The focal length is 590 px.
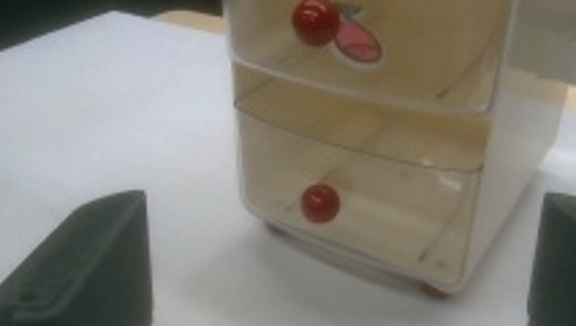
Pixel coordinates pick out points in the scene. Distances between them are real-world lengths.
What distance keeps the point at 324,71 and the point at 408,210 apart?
0.219 feet

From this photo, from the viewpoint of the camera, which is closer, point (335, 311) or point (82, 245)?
point (82, 245)

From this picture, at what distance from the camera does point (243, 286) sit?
0.29 meters

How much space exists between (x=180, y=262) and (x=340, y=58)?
0.15m

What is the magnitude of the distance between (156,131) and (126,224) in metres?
0.38

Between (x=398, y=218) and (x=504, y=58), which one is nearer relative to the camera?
(x=504, y=58)

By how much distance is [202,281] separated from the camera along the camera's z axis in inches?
11.71

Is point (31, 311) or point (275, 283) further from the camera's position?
point (275, 283)

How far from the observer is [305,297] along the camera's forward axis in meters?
0.28

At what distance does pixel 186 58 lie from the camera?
0.56 metres

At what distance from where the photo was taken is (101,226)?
0.229ft

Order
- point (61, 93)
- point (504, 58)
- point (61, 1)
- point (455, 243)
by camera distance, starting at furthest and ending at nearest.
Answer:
point (61, 1), point (61, 93), point (455, 243), point (504, 58)

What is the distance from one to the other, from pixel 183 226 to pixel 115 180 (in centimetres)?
7.4

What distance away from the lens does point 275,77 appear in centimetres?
25.2

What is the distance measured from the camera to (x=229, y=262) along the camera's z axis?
309 mm

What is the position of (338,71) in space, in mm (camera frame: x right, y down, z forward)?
(19, -35, 229)

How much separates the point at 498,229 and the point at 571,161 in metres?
0.13

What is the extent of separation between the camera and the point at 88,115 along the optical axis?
46.4 cm

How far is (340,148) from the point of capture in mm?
250

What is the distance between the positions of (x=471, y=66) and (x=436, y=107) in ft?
0.06

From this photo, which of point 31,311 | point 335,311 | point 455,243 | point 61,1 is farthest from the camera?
point 61,1

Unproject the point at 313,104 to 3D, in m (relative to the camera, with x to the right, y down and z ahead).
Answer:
(0.011, -0.024, 0.249)

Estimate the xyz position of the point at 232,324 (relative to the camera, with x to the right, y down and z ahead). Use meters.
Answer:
(-0.026, 0.075, 0.271)
